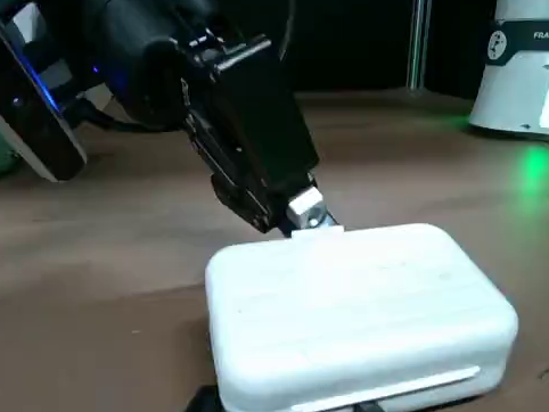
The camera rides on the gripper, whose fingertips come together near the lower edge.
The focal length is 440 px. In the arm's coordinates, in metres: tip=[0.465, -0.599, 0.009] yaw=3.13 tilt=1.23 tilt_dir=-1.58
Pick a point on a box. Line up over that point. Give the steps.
Box: at (349, 311)
Going straight down, the gripper lands at: (293, 409)
Offset right in the picture ≈ 0.020 m
Offset up in the picture ≈ 0.011 m
Picture right, in the arm's axes = (cos(yaw), sin(yaw)) = (cos(3.13), sin(3.13)) = (-1.000, 0.012)
Picture up, in the arm's axes = (-sin(yaw), cos(yaw)) = (-0.012, -1.000)
Move = offset right * picture right + offset up * picture up = 0.020 * (-1.000, 0.012) + 0.011 * (-0.012, -1.000) = (-0.020, -0.011) m
Target = tip + move = (0.465, -0.599) + (-0.020, -0.011) = (0.445, -0.610) m
Length of the move = sqrt((-0.020)^2 + (-0.011)^2) = 0.023 m
Lined up already (within 0.02 m)? 0.023 >= 0.02, so no
